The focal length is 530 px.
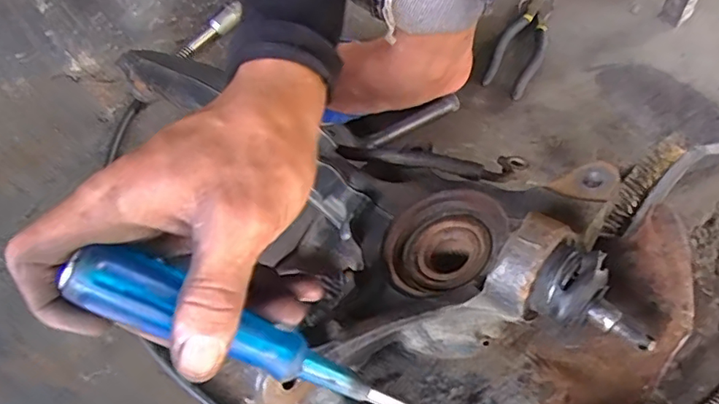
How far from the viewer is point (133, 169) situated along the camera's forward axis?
200 mm

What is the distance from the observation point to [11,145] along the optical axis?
0.514 m

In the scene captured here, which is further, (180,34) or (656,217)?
(180,34)

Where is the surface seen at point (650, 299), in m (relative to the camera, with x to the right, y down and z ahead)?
(0.161, 0.054, 0.301)

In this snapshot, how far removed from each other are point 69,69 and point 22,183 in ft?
0.487

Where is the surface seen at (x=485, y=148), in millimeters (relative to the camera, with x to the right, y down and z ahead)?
(123, -53, 525)

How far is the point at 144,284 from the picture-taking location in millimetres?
211

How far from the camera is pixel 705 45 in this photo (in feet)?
2.047

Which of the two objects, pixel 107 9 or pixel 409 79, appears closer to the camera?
pixel 409 79

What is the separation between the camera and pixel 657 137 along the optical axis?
1.820 feet

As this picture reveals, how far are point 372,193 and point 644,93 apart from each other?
38.3 cm

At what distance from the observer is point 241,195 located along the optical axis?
0.650 ft

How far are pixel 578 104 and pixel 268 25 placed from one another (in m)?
0.425

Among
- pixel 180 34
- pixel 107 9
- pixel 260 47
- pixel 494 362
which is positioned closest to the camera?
pixel 260 47

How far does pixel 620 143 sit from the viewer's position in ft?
1.777

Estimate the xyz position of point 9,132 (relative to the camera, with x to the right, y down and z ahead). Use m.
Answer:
(-0.350, -0.070, 0.522)

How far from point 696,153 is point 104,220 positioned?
50.4cm

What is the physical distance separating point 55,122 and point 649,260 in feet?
1.750

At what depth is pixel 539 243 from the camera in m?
0.271

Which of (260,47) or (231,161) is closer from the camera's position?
(231,161)

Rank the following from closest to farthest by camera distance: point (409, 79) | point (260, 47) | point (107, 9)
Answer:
point (260, 47) → point (409, 79) → point (107, 9)

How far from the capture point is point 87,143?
511 mm

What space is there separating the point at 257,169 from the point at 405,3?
0.525ft
